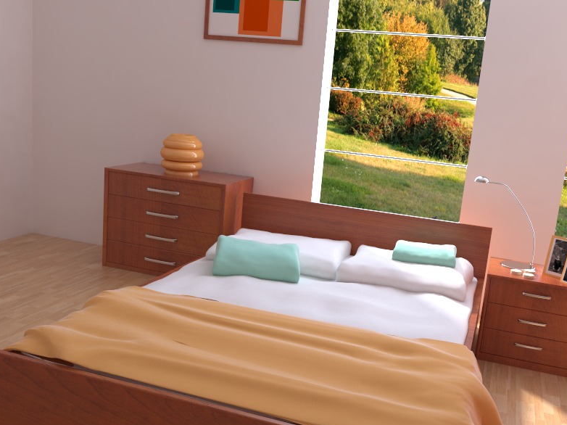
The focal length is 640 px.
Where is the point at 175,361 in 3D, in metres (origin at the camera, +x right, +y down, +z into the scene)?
(-0.33, 0.46, 1.98)

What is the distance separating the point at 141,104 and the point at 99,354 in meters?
2.54

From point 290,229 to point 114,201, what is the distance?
1.10 m

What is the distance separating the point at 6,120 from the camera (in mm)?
4332

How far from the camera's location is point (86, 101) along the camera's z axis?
4.39 metres

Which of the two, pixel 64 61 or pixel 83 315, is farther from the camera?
pixel 64 61

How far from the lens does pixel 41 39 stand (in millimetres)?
4435

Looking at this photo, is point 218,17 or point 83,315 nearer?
point 83,315

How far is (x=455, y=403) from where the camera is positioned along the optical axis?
73.0 inches

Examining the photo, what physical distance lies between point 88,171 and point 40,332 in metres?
2.50

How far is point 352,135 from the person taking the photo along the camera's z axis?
5847mm

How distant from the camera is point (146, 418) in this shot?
1875 mm

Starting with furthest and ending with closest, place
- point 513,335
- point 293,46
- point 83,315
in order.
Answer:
point 293,46, point 513,335, point 83,315

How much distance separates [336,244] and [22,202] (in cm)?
241

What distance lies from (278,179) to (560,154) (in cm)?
162

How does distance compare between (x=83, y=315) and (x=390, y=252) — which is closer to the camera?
(x=83, y=315)

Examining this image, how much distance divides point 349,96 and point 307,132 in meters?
2.03

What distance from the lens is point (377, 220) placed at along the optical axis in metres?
3.57

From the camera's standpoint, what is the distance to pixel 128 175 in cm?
389

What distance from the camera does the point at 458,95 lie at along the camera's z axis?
5561mm

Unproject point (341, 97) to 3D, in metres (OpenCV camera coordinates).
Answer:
(0.52, -1.03, 5.80)

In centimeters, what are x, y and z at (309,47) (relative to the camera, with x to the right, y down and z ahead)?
(16, -97, 381)

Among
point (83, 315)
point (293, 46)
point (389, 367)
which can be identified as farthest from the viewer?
point (293, 46)
